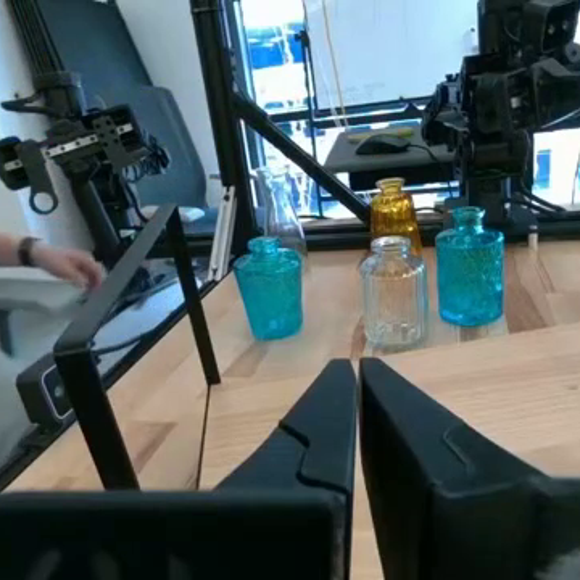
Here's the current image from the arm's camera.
Still short of the blue vase located at x=468, y=244 after the jaws advance 0.2 meters straight ahead?
yep
The blue vase located at x=468, y=244, relative to the gripper: left side or right side?
right
